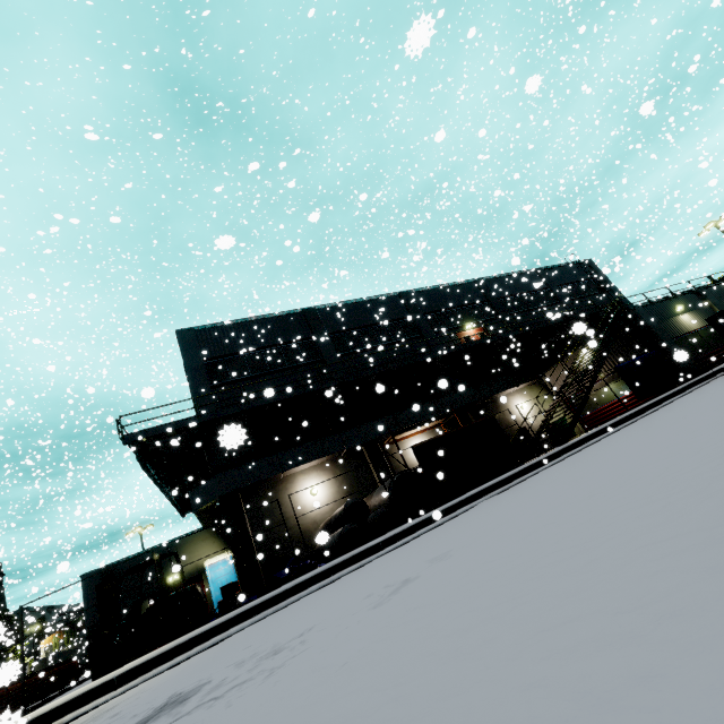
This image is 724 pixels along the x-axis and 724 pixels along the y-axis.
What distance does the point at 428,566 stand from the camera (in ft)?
11.7

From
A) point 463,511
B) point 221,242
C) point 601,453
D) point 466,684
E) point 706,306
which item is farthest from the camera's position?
point 706,306

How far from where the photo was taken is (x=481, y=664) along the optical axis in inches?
47.8

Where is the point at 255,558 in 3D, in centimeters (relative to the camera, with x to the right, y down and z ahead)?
(-495, 909, 1677)

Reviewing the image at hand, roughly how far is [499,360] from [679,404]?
18445 millimetres

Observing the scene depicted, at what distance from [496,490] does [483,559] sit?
734cm

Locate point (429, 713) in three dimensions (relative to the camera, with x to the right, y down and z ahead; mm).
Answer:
(202, 1052, 1084)

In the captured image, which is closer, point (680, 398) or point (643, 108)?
point (643, 108)

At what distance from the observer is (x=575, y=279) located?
1438 inches

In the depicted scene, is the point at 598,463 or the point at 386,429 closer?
the point at 598,463

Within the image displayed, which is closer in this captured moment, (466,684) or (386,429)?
(466,684)

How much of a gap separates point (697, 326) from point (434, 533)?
2605 cm

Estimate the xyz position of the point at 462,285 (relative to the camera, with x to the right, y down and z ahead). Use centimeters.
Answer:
(867, -661, 3136)

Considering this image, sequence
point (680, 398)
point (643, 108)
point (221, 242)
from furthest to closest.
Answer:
1. point (680, 398)
2. point (643, 108)
3. point (221, 242)

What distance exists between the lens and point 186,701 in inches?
109

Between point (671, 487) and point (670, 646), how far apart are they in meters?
1.72

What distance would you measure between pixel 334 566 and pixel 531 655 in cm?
726

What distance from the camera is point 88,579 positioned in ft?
68.5

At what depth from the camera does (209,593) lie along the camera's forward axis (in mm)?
22203

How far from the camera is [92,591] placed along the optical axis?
2067cm

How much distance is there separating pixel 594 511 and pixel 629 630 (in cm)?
181

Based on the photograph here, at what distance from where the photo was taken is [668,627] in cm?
96

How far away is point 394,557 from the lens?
602 cm
